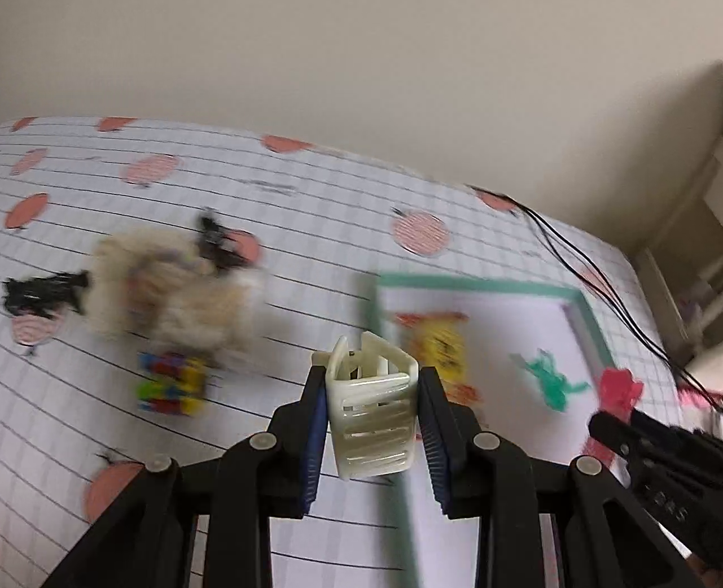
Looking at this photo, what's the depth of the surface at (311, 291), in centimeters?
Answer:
The surface at (311, 291) sits about 28.0 cm away.
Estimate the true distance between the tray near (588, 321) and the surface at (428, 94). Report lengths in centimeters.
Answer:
About 33.4 cm, straight-line.
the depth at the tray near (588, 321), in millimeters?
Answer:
The camera is 300 mm from the tray near (588, 321).
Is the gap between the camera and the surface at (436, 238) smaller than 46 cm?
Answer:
Yes.
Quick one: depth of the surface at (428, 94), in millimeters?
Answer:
It's 389 mm away.
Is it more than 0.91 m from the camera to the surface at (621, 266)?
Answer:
No.
